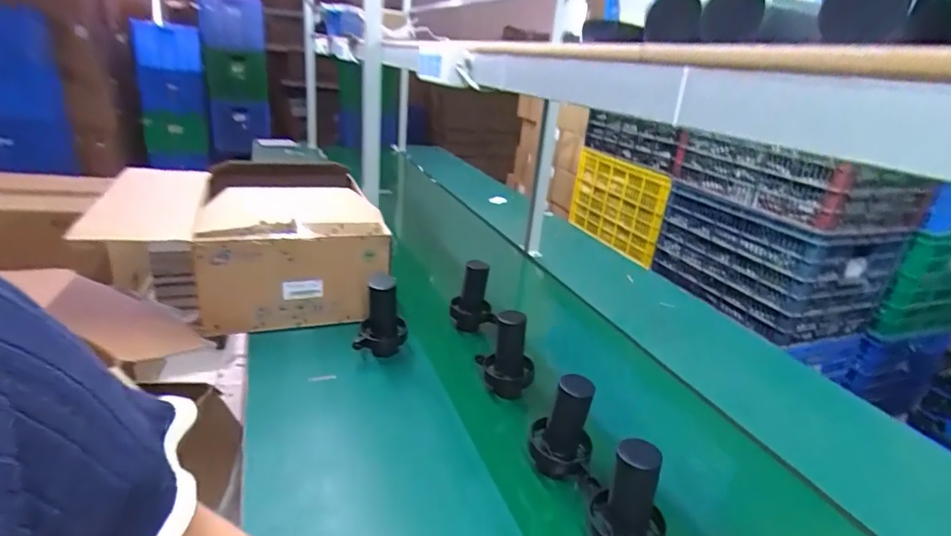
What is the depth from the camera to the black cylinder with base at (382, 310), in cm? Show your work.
Edge pixels: (394, 277), (373, 355)
Actual size across the line of sight ≈ 16.1 cm
Size in the image = √((394 − 373)² + (355 − 277)²) = 81 px
Focal length ≈ 490 px
Distance from the camera = focal length × actual size ÷ size in the image = 490 × 16.1 ÷ 81 = 97.4 cm
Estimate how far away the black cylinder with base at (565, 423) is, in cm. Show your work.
Edge pixels: (565, 374), (559, 479)
Actual size across the line of sight ≈ 16.3 cm
Size in the image = √((565 − 559)² + (479 − 374)²) = 105 px
Distance from the camera = focal length × actual size ÷ size in the image = 490 × 16.3 ÷ 105 = 76.1 cm
